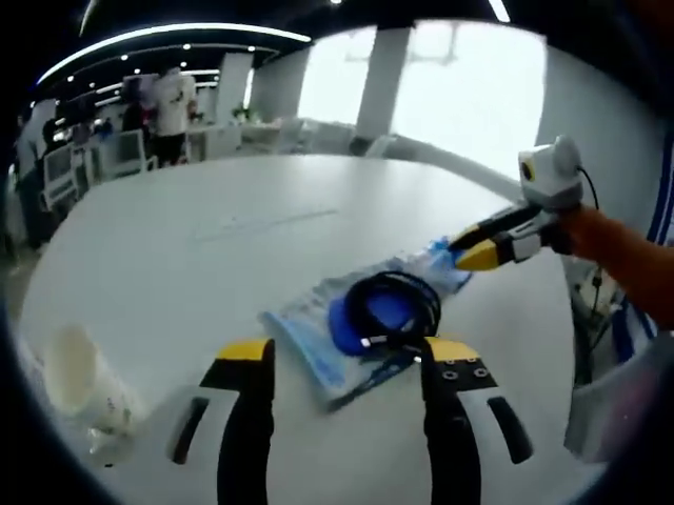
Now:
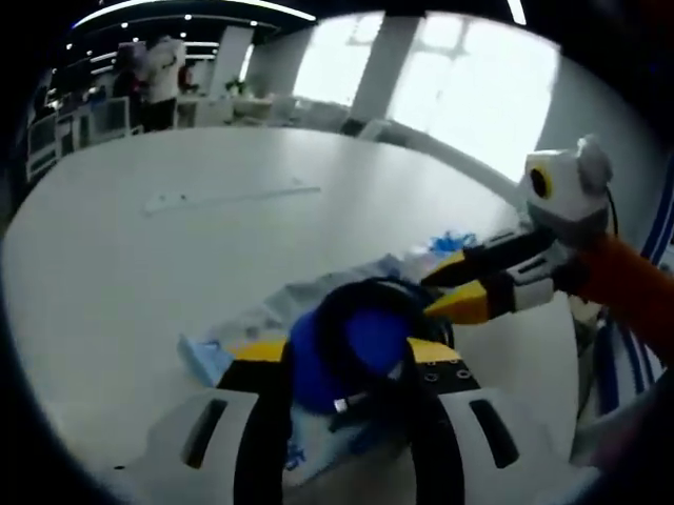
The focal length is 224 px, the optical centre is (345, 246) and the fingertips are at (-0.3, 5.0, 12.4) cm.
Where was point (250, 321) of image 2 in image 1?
[303, 301]
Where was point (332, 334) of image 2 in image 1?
[357, 305]
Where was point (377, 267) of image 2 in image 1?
[386, 266]
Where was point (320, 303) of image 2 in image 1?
[347, 290]
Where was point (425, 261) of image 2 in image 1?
[425, 259]
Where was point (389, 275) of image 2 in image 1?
[395, 270]
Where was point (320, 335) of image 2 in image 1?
[349, 306]
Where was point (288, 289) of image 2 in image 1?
[325, 281]
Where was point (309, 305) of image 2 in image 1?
[339, 291]
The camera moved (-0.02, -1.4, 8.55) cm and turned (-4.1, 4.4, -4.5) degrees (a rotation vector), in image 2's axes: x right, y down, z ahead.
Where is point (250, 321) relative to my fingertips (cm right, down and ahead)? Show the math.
Match in image 1: (303, 301)
Lens distortion: too large to triangulate
Estimated depth ≈ 13.4 cm
Right of the camera ≈ -6.4 cm
Down from the camera ≈ 5.0 cm
From the fingertips = (right, down, depth) - fingertips = (-6.4, 5.0, 13.4) - (-0.3, 5.0, 12.4) = (-6.1, 0.0, 1.0) cm
Between the fingers? no
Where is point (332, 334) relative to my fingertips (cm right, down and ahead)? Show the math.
Match in image 1: (357, 305)
Lens distortion: small
With the camera's turn undone = (357, 305) rotated by (4.1, -4.4, 4.5) degrees = (336, 288)
Parallax in y = 288 - 334 = -46 px
Pixels from centre = 288 - 246 = 42 px
Depth = (focal length × move down - pixels from centre × move ahead) / parallax = (224 × (-1.4) - 42 × 8.55) / (-46) = (-313.6 - 359.1) / (-46) = -672.7 / (-46) = 14.6 cm
Right of the camera ≈ -0.9 cm
Down from the camera ≈ 6.1 cm
From the fingertips = (right, down, depth) - fingertips = (-0.9, 6.1, 14.6) - (-0.3, 5.0, 12.4) = (-0.6, 1.1, 2.2) cm
Between the fingers? no
